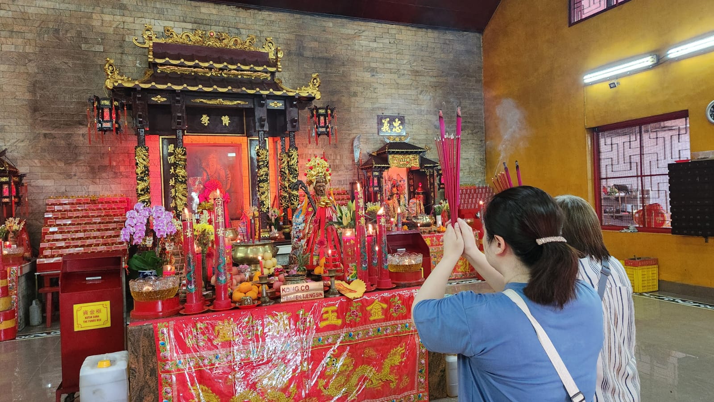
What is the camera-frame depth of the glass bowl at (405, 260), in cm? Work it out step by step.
Edge pixels: (387, 263), (422, 260)
Real span parallel to the image plane ~ 23.5 cm
Apparent span = sqrt((422 - 387)**2 + (263 - 260)**2) = 35 px
Focal length ~ 420 px
Distance from the camera = focal length * real span / apparent span = 420 * 23.5 / 35 = 282.0 cm
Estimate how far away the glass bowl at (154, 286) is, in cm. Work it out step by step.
Edge pixels: (129, 290), (179, 286)
Real span parallel to the image plane ~ 25.4 cm
Apparent span = sqrt((179 - 129)**2 + (290 - 286)**2) = 50 px
Distance from the camera = focal length * real span / apparent span = 420 * 25.4 / 50 = 213.4 cm
